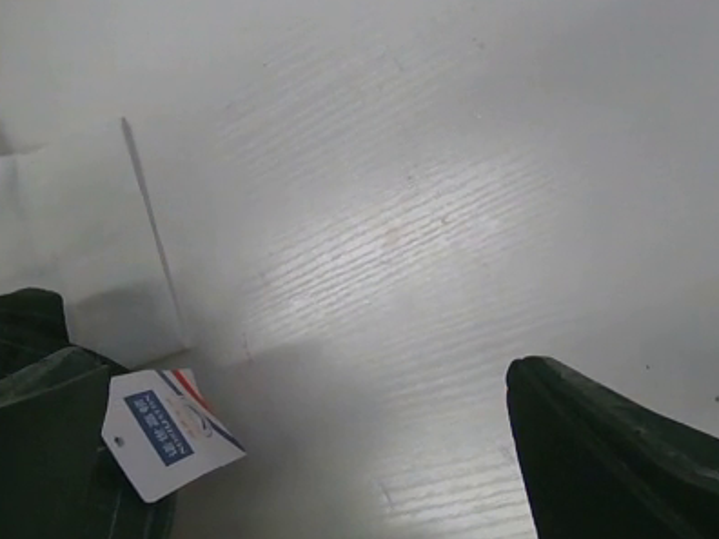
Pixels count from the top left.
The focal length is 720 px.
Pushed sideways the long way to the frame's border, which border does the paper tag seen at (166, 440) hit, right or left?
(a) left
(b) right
b
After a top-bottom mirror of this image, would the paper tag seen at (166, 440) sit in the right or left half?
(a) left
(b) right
a
